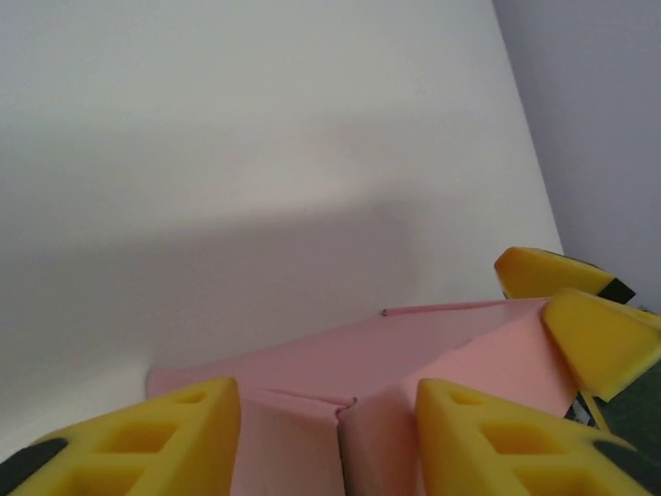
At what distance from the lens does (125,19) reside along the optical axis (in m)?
0.17

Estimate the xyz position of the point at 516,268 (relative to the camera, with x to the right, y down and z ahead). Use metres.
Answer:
(0.109, 0.012, 0.232)

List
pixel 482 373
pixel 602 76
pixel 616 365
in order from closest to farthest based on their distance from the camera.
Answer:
1. pixel 482 373
2. pixel 616 365
3. pixel 602 76

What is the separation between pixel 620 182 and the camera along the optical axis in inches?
21.43

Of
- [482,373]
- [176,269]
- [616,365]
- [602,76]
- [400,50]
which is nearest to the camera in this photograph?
[482,373]

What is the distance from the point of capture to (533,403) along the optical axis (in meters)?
0.13

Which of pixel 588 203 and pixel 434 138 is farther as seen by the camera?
pixel 588 203

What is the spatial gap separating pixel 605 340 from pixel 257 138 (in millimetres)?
181

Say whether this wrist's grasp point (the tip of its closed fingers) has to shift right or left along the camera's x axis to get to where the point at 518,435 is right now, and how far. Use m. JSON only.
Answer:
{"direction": "right", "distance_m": 0.032}

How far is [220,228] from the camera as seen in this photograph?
0.627 ft

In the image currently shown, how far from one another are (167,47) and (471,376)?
0.19 metres

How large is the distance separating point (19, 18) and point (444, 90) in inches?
13.03

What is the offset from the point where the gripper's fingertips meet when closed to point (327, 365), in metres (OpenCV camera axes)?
(-0.002, 0.002, 0.032)

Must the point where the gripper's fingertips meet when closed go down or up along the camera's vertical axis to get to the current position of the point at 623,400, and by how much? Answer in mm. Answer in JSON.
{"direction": "down", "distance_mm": 21}

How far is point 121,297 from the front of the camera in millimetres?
156

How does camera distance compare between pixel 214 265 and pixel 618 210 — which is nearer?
pixel 214 265

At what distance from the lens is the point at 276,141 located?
0.22m

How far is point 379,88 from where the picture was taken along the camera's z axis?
30.3 centimetres

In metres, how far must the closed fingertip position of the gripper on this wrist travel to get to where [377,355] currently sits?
0.04

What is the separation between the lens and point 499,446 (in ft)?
0.24

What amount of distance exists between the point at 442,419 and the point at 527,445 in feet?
0.05

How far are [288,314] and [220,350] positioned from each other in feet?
0.14

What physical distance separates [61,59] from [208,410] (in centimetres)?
15.3

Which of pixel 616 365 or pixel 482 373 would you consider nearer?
pixel 482 373

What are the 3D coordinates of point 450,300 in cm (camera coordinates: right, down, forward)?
(10.0, 4.2, 32.7)

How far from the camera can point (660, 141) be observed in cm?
50.6

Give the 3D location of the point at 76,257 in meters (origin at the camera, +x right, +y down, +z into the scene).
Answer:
(-0.092, 0.004, 0.147)
